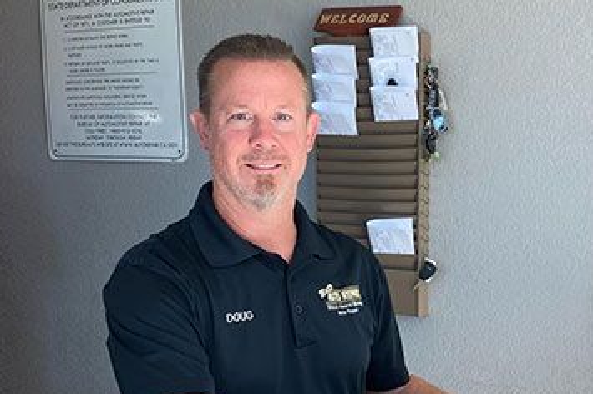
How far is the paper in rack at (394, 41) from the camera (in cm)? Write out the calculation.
Edge pixels: (370, 41), (419, 41)
Physical size ≈ 12.5 cm
Apparent size = 419 - 370 = 49 px
Focal length ≈ 950 px
Distance from the camera = focal length * physical size / apparent size = 950 * 12.5 / 49 = 242.3 cm
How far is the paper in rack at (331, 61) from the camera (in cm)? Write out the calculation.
Edge pixels: (311, 60), (356, 60)
Physical size ≈ 11.8 cm
Apparent size = 356 - 311 = 45 px
Distance from the camera = focal length * physical size / apparent size = 950 * 11.8 / 45 = 249.1 cm
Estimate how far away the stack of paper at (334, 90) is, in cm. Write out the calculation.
Edge pixels: (334, 44), (337, 136)
Physical size ≈ 24.3 cm
Apparent size = sqrt((337 - 334)^2 + (136 - 44)^2) = 92 px
Distance from the camera = focal length * physical size / apparent size = 950 * 24.3 / 92 = 250.9 cm
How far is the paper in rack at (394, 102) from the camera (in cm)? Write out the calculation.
Edge pixels: (371, 104), (418, 104)
Physical size ≈ 12.1 cm
Apparent size = 418 - 371 = 47 px
Distance from the camera = focal length * physical size / apparent size = 950 * 12.1 / 47 = 244.6 cm
